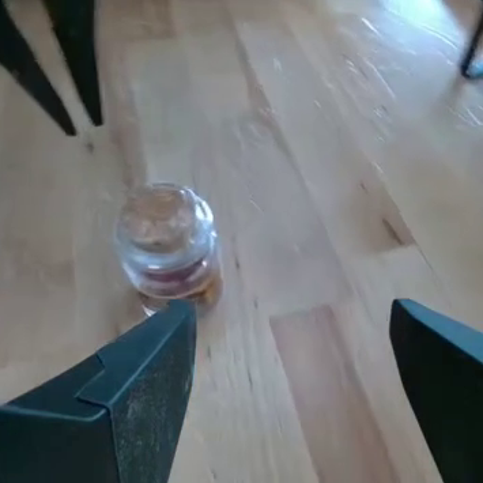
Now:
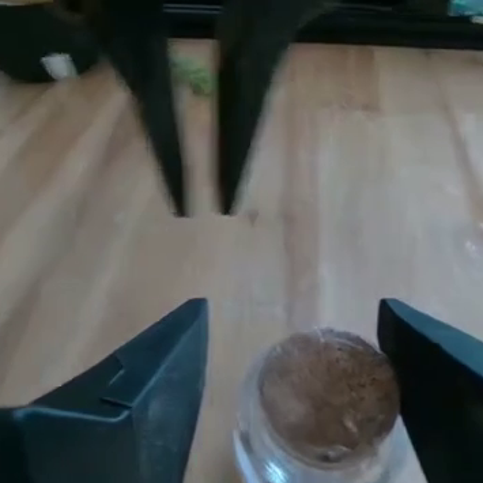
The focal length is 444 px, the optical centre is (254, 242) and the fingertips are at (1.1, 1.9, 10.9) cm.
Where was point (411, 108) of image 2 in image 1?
[200, 28]
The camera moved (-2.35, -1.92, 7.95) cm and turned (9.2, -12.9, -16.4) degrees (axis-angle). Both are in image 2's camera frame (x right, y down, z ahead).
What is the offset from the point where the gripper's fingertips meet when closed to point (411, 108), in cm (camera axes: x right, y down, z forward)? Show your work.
Same point in image 1: (200, 28)
Lens distortion: small
Corrected for the turn = (200, 28) rotated by (-9.2, 12.9, 16.4) degrees = (349, 115)
Parallax in x = 349 − 411 = -62 px
Pixels from centre = 349 − 254 = 95 px
Depth = (focal length × move right − pixels from centre × move ahead) / parallax = (444 × (-2.35) − 95 × 7.95) / (-62) = (-1043.4 − 755.25) / (-62) = -1798.65 / (-62) = 29.0 cm
Right of the camera = (x − centre x) × depth / focal length = (411 − 254) × 29.0 / 444 = 10.3 cm
Down from the camera = (y − centre y) × depth / focal length = (108 − 242) × 29.0 / 444 = -8.8 cm
Offset = (right, down, depth) − fingertips = (10.3, -8.8, 29.0) − (1.1, 1.9, 10.9) = (9.2, -10.7, 18.1) cm
Between the fingers? no
